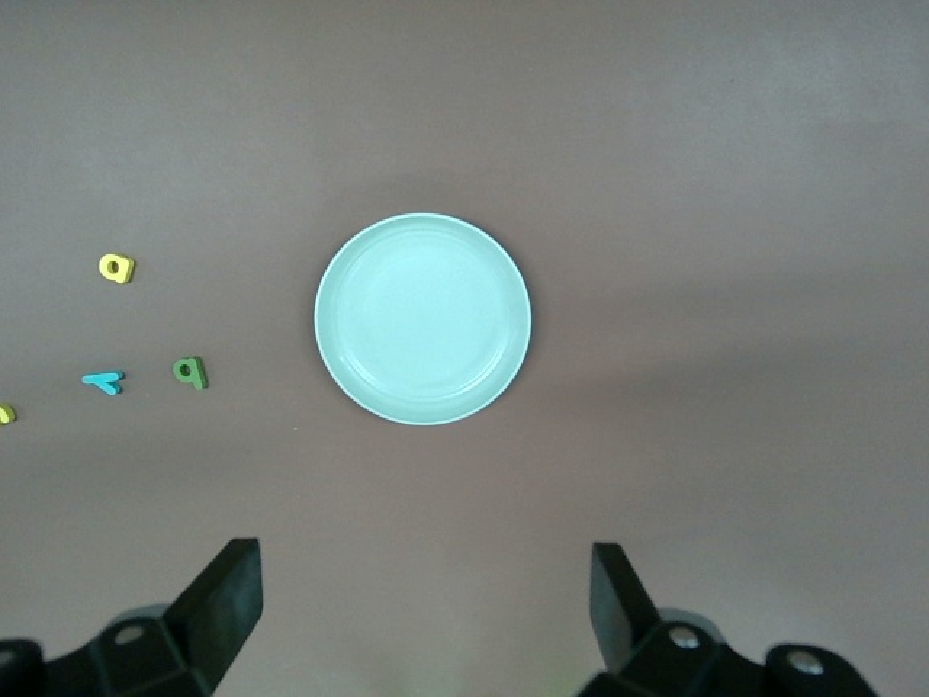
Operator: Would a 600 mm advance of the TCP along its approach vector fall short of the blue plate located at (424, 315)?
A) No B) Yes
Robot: A) No
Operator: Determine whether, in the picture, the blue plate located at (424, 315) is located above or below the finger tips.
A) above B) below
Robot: A) above
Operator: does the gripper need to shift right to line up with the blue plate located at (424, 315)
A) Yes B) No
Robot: B) No
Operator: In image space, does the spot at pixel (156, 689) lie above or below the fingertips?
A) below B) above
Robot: A) below
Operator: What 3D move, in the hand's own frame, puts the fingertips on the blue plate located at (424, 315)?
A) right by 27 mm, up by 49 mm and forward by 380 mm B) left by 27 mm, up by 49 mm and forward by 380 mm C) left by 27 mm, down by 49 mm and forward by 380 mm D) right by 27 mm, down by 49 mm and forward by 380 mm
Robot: B) left by 27 mm, up by 49 mm and forward by 380 mm
